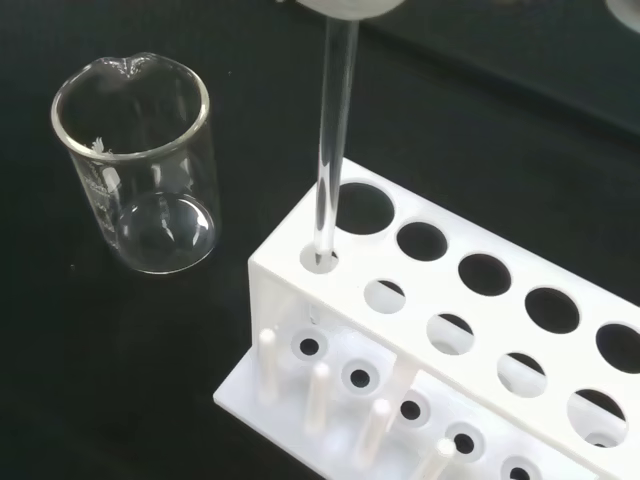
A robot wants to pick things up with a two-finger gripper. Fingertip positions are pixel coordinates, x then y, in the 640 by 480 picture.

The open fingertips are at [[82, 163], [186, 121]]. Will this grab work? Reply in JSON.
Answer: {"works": false, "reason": "too_narrow"}

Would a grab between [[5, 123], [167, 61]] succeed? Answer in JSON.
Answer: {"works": false, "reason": "slips"}

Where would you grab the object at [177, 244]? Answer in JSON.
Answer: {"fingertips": [[43, 166], [232, 130]]}

